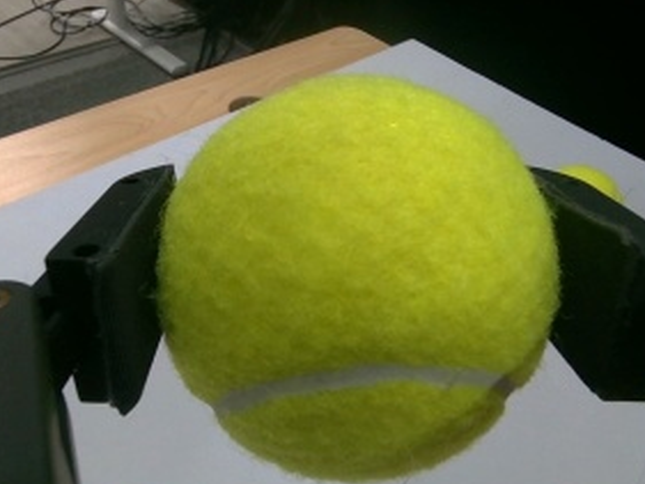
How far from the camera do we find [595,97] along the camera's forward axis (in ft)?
3.302

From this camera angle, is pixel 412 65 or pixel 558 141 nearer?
pixel 558 141

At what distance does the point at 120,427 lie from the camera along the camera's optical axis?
24.4 centimetres

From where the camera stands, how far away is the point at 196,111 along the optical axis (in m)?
0.482

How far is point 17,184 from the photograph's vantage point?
375 mm

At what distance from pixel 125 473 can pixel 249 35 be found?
194.3 centimetres

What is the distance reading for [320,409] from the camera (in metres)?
0.056

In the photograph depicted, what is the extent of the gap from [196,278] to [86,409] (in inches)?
9.02

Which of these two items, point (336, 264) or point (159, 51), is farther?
point (159, 51)

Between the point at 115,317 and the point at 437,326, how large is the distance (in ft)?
0.151

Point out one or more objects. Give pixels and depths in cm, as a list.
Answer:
- yellow tennis ball (359,274): 5.2 cm

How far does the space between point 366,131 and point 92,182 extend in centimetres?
35.2

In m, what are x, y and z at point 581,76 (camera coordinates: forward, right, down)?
(1.019, 0.528, -0.336)

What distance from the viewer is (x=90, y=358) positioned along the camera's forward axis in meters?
0.074

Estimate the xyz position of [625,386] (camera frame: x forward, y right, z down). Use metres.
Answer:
(0.080, 0.048, 0.023)

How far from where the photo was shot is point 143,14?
210.0 centimetres

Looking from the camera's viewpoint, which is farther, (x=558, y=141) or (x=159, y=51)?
(x=159, y=51)

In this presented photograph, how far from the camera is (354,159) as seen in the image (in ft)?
0.180
